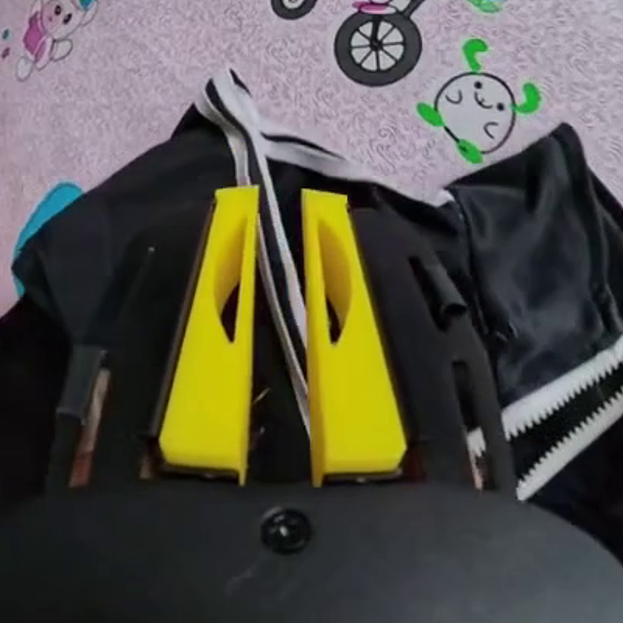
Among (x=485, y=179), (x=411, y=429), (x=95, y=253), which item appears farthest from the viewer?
(x=95, y=253)

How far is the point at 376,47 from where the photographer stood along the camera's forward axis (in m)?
0.219

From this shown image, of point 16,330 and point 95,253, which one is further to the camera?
point 16,330

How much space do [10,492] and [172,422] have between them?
391 mm

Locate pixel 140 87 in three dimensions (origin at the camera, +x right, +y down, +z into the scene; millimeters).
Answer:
(-125, -158, 272)

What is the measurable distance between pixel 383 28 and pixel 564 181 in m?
0.137

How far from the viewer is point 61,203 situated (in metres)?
0.305

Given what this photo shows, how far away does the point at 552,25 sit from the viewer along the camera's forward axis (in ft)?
0.606

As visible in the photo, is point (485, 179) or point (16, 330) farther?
point (16, 330)

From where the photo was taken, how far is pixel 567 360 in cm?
19.0

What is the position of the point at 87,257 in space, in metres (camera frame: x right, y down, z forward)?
(-0.136, -0.028, 0.245)

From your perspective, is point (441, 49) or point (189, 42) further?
point (189, 42)

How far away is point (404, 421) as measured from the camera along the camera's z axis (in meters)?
0.072

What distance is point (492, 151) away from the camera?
208 millimetres

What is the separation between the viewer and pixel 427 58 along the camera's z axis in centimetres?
21.0

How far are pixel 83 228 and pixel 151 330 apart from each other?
20.8cm

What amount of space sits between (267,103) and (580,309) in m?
0.208

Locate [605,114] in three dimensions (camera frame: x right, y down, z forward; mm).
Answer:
(159, -92, 185)

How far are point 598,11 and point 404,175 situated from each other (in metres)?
0.151

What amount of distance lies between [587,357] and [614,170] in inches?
3.70

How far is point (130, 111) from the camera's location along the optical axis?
276mm

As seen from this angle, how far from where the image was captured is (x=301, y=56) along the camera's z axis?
0.233 m

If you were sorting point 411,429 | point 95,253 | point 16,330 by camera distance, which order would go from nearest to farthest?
point 411,429, point 95,253, point 16,330
